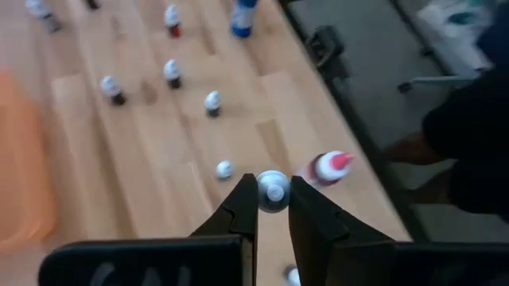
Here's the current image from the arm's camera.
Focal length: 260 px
Operator: Where should a robot be, left or right of the cap at (332, 164), to push it away from the side edge of the picture it's nearest?
a) left
b) right
Robot: b
Operator: If the arm on the image's left takes whichever of the two is further left, which does it take, the cap at (332, 164) or the tiny white-capped food-coloring bottle at (110, 86)?
a) the tiny white-capped food-coloring bottle
b) the cap
Robot: a
Operator: If the camera wanted to lean toward the tiny white-capped food-coloring bottle at (110, 86), which way would it lean, left or right?
a) right
b) left
Robot: b
